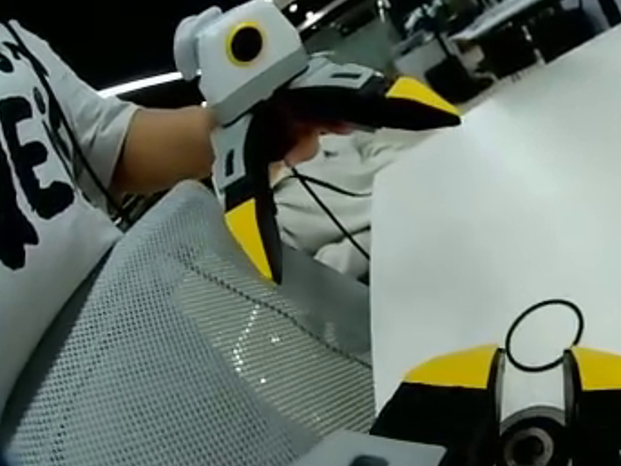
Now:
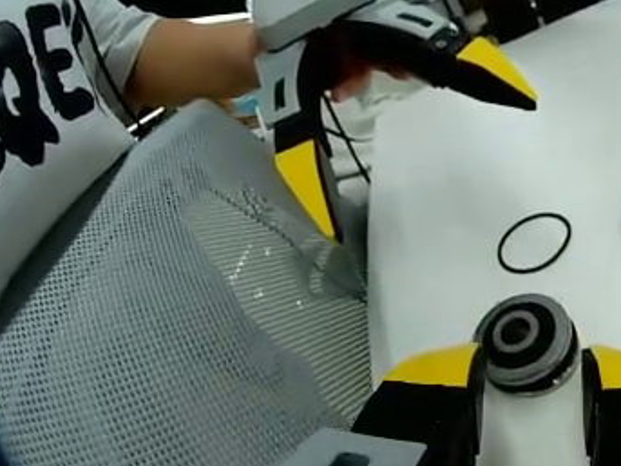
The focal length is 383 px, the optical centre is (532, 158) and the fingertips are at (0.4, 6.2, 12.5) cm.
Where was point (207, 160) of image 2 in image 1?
[198, 244]
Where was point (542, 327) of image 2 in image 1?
[555, 446]
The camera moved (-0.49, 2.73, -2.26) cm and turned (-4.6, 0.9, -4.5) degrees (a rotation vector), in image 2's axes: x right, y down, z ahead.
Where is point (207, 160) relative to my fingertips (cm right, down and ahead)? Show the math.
In image 1: (198, 244)
Lens distortion: too large to triangulate
Estimated depth: about 20.0 cm
Right of the camera: about -23.2 cm
Down from the camera: about 0.2 cm
Offset = (right, down, depth) - fingertips = (-23.2, 0.2, 20.0) - (0.4, 6.2, 12.5) = (-23.6, -6.0, 7.5) cm
Between the fingers? no
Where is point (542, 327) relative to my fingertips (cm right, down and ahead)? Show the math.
In image 1: (555, 446)
Lens distortion: too large to triangulate
Estimated depth: about 13.7 cm
Right of the camera: about 0.4 cm
Down from the camera: about 6.5 cm
Offset = (right, down, depth) - fingertips = (0.4, 6.5, 13.7) - (0.4, 6.2, 12.5) = (0.0, 0.3, 1.2) cm
Between the fingers? maybe
